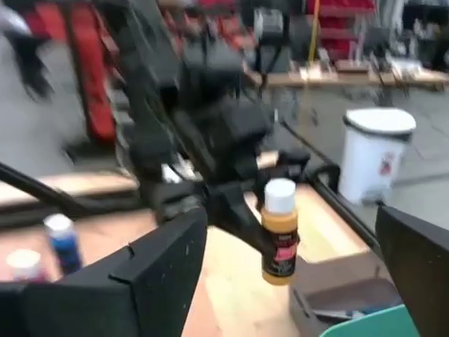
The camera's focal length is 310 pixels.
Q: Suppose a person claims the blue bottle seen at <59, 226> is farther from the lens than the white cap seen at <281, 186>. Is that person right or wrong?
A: right
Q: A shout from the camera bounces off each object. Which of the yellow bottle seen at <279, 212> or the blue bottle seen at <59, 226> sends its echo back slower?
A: the blue bottle
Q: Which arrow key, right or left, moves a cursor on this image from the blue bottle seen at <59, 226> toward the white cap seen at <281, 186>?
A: right
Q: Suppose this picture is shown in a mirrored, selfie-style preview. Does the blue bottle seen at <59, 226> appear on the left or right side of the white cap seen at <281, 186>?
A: right
